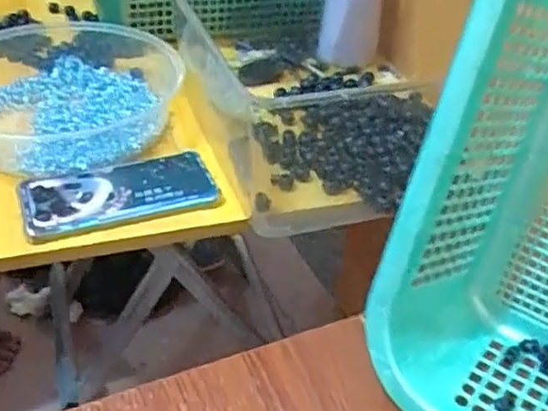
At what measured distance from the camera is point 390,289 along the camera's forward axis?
1.252 ft

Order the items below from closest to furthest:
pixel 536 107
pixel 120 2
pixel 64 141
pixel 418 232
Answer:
pixel 418 232 → pixel 536 107 → pixel 64 141 → pixel 120 2

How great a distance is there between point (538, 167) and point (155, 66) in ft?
1.730

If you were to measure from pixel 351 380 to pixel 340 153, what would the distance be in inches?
11.86

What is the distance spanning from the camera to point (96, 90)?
73.7 cm

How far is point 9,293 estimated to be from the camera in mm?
1164

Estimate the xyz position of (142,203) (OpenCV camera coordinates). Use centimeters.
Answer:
(-11.7, -0.2, 58.0)

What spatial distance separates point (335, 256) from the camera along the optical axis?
45.54 inches

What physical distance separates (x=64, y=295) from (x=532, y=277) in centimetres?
91.0

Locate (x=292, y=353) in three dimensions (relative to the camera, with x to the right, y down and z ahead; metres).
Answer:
(0.012, 0.095, 0.421)

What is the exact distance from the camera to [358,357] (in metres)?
0.413

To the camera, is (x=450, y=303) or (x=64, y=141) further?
(x=64, y=141)

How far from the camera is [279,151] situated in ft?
2.190

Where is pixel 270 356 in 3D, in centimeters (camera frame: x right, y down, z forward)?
(-0.2, 9.6, 42.0)

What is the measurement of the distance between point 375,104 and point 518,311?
34.5cm

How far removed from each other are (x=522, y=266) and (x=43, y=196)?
1.322ft

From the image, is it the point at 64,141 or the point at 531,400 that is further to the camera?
the point at 64,141

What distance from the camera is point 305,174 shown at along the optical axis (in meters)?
0.637

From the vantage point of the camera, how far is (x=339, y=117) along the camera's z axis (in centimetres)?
73.9

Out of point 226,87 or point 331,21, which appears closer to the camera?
point 226,87

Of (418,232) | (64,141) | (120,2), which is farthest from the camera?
(120,2)

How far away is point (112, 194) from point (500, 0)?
0.371 m

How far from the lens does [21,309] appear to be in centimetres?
117.5
